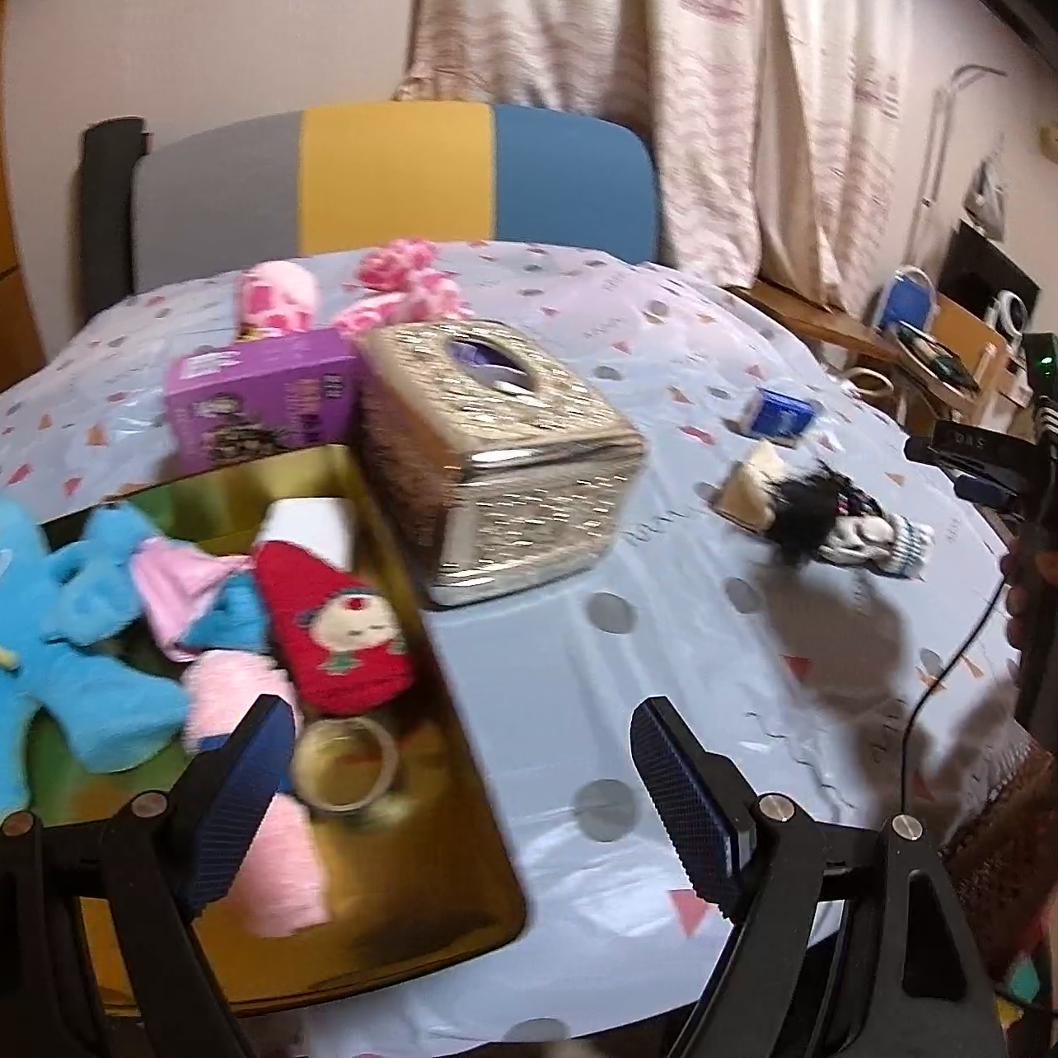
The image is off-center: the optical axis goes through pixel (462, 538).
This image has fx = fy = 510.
Q1. From the gripper camera's point of view, where exactly is the red doll sock? Please answer with x, y, z in cm using the axes x right, y up, z backward.
A1. -5.3, -3.2, -21.5

